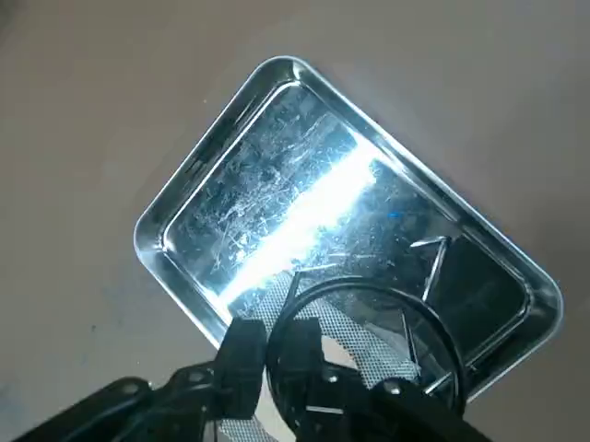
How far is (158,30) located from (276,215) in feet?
0.63

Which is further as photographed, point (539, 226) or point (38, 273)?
point (38, 273)

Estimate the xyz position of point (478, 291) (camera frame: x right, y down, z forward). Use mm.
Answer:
(123, 46, 242)

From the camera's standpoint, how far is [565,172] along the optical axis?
225 millimetres

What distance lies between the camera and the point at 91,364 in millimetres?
340

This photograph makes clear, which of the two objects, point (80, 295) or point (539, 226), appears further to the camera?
point (80, 295)

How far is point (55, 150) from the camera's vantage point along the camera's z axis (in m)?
0.34

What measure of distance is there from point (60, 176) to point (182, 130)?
0.462ft

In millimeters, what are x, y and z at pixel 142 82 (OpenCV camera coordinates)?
(-136, -125, 310)

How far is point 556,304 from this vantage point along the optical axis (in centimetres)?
21.5

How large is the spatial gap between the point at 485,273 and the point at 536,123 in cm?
10.3

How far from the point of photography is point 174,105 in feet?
0.99

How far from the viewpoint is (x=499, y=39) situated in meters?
0.23

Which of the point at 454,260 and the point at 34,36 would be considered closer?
the point at 454,260

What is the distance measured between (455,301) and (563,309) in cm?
6.5

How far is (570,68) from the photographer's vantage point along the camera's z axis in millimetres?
222

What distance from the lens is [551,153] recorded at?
227mm

